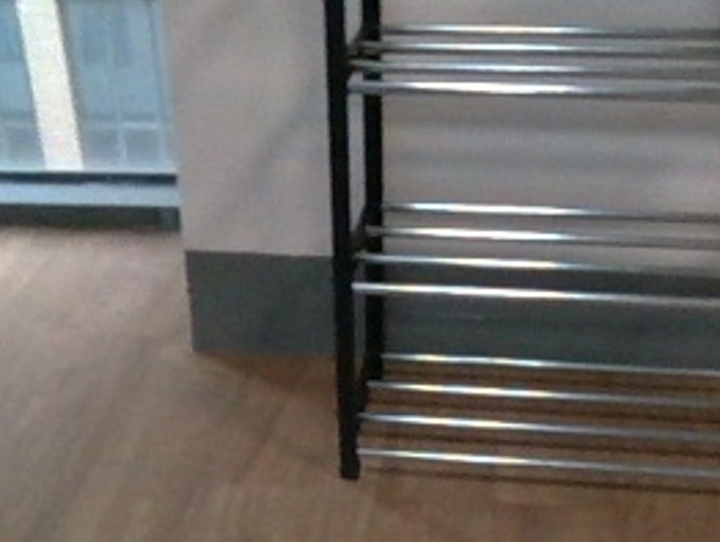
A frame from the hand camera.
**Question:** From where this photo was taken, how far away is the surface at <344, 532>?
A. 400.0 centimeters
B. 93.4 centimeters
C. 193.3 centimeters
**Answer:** B

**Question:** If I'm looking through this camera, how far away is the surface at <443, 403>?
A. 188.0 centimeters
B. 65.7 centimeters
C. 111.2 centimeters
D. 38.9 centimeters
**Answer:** C

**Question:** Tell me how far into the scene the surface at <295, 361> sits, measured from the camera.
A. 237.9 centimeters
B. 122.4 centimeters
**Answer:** B

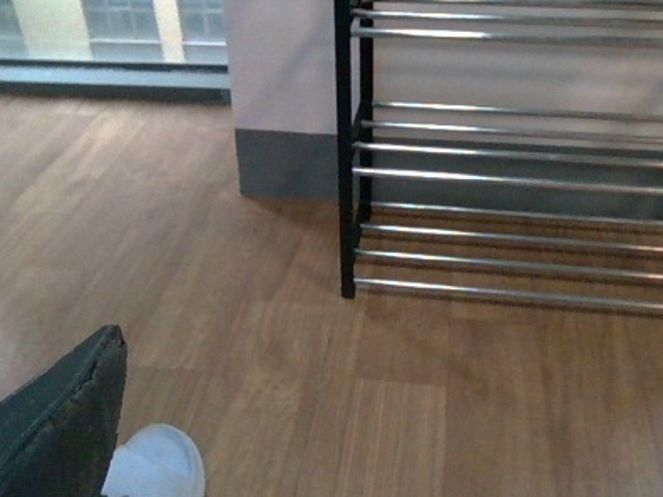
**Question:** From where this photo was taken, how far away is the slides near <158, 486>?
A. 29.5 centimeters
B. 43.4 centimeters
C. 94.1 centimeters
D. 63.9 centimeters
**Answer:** D

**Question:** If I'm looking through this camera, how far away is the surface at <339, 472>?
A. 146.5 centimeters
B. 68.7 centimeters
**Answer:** B

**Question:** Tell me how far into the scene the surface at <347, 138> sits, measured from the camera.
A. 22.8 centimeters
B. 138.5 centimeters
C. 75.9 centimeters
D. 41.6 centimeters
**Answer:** C

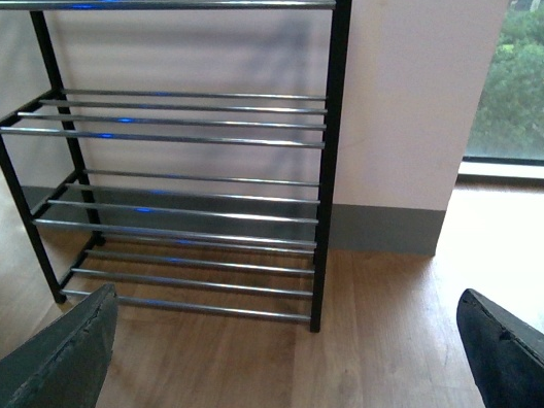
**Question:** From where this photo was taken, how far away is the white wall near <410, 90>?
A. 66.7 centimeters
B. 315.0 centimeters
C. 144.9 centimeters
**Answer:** A

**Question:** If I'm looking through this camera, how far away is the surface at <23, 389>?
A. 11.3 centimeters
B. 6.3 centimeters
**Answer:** B

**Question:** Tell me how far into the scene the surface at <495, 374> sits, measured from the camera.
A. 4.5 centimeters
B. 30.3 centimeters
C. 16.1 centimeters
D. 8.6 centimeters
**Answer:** D

